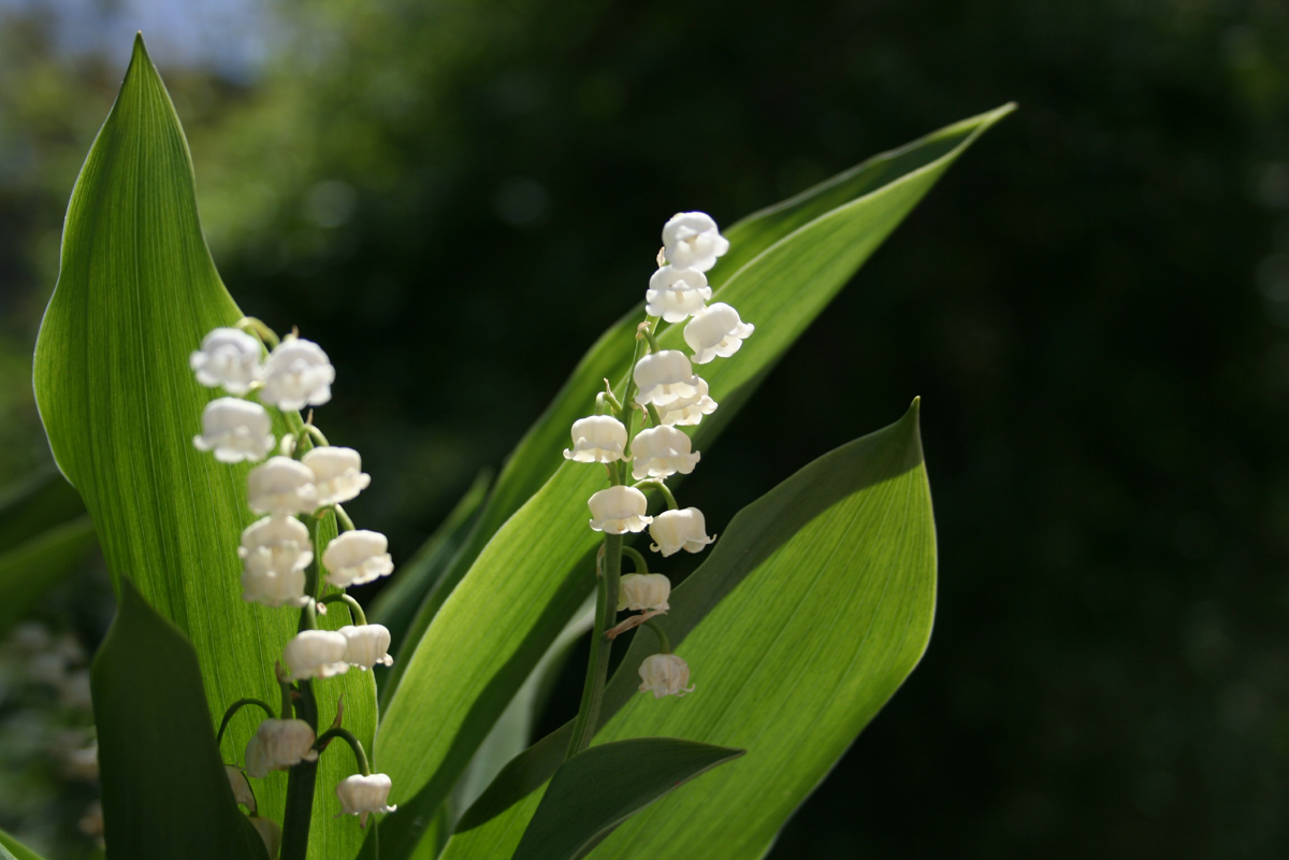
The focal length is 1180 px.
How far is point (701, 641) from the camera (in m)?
0.164
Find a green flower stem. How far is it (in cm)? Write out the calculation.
Pixel: (599, 648)
Opposite edges: (579, 751), (618, 535)
Size in pixels = √((618 - 579)² + (751 - 535)²) = 219 px
Real size ≈ 2.6 cm
Distance from the camera = focal length × real size / size in pixels = 1180 × 2.6 / 219 = 14.0 cm
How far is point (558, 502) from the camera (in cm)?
16.4
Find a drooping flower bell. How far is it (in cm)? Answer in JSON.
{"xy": [234, 431], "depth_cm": 11.9}
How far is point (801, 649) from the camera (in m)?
0.162
